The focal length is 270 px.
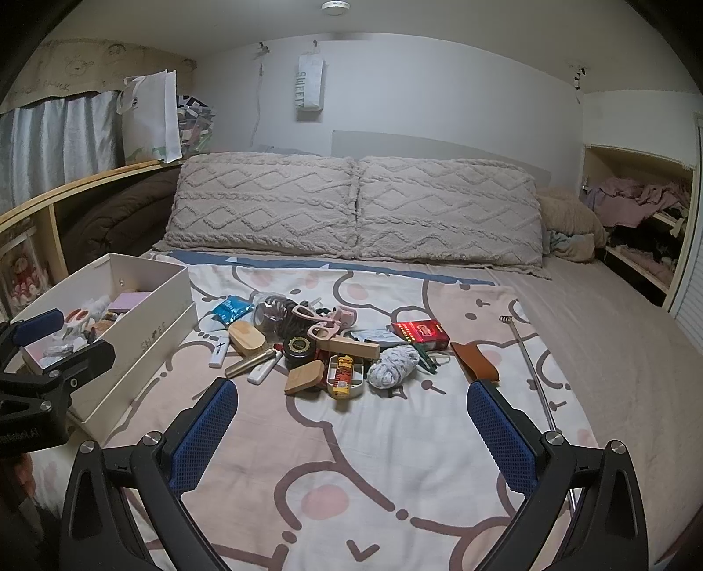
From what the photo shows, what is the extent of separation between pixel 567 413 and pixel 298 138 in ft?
4.617

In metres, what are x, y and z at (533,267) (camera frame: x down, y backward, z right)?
(-0.121, -0.779, 0.614)

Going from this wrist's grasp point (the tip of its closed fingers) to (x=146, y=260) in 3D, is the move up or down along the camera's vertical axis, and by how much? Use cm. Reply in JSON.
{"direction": "up", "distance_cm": 11.9}

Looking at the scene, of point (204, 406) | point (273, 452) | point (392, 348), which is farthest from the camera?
point (392, 348)

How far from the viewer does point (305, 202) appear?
791 millimetres

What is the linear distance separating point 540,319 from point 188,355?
0.719 meters

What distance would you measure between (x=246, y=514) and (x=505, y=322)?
0.539 metres

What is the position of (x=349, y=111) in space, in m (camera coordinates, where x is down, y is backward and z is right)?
(-0.895, -1.045, -0.019)

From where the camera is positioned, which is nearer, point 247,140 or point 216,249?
point 216,249

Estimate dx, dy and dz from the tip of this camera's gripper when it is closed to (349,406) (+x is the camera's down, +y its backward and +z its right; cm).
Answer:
(9.2, -19.2, -0.6)

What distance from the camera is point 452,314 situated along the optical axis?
1.708 feet

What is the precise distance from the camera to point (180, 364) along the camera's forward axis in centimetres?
35.6

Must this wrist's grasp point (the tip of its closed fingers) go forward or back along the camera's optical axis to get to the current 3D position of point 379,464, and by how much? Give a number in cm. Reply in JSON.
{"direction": "forward", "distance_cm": 12.3}

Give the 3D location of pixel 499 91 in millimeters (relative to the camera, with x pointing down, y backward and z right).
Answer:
(-1043, -887, 718)

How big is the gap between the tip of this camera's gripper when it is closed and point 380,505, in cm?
18.0

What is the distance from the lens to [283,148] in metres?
1.155

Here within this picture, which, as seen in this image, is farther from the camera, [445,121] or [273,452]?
[445,121]

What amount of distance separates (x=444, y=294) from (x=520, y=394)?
0.279 meters

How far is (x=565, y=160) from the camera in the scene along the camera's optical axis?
996 millimetres

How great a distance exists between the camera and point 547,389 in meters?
0.324

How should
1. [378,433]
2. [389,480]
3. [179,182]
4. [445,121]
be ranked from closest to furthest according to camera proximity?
[389,480]
[378,433]
[179,182]
[445,121]

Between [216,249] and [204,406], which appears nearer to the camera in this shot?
[204,406]

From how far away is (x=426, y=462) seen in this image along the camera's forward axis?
253 millimetres

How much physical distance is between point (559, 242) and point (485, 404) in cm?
119.9

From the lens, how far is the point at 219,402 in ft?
0.295

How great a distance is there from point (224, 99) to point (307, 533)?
1.661m

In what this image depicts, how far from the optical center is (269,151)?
3.684 feet
